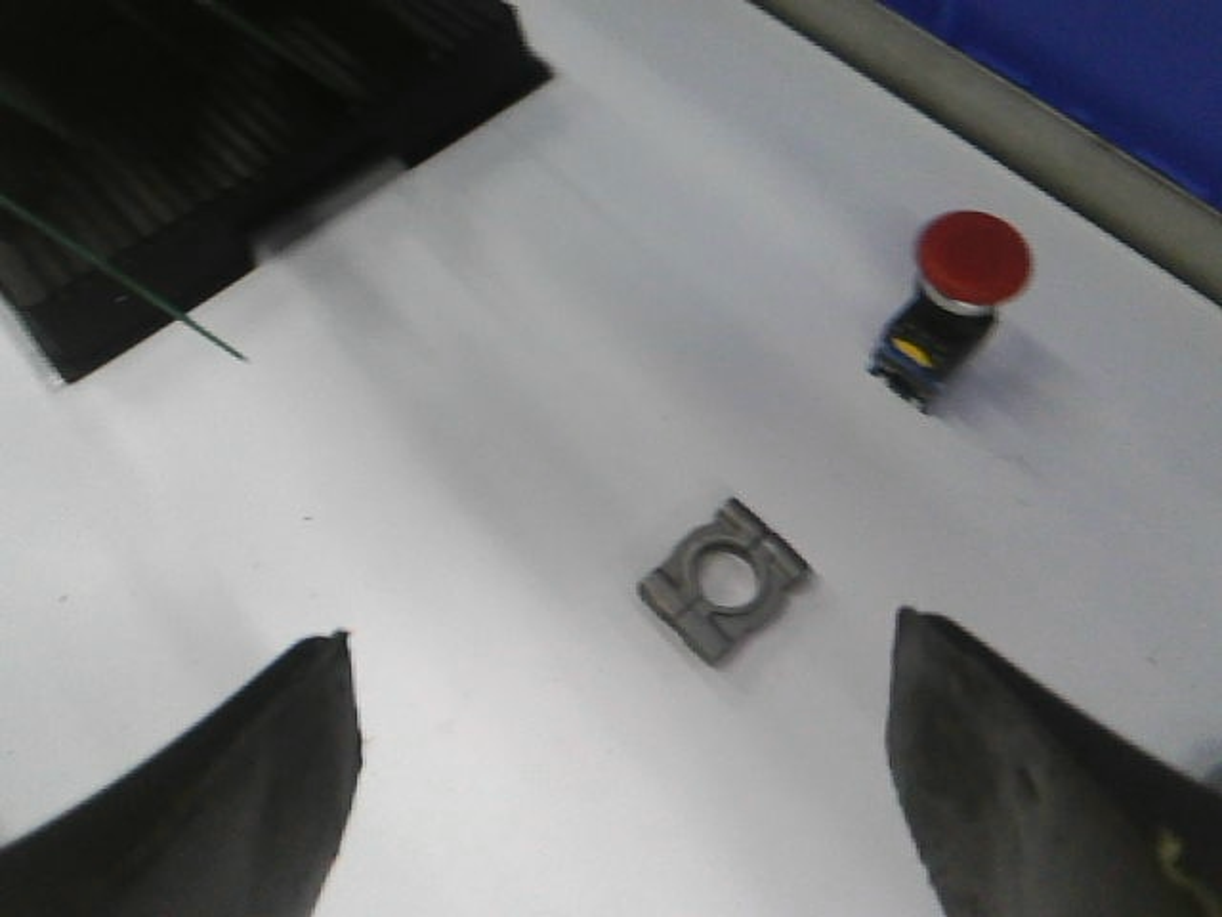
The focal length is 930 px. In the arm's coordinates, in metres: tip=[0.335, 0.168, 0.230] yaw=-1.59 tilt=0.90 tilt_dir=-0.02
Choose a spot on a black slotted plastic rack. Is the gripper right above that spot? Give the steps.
Black slotted plastic rack: at (167, 125)
Where the gripper would land: (626, 883)
Gap right in the image: about -0.186 m
Gap up in the image: about 0.291 m
Image right, in the arm's axes = (cos(yaw), sin(yaw)) = (cos(-1.59), sin(-1.59)) = (-0.019, -1.000)
Image up, in the arm's axes = (-sin(yaw), cos(yaw)) = (1.000, -0.019)
Move = gap right * image right + gap up * image up = -0.186 * (-0.019, -1.000) + 0.291 * (1.000, -0.019) = (0.295, 0.180) m
Target = tip + move = (0.335, 0.168) + (0.295, 0.180) = (0.630, 0.348) m
Length of the move = sqrt(0.295^2 + 0.180^2) = 0.346 m
Lined up (within 0.02 m)? 0.346 >= 0.02, so no
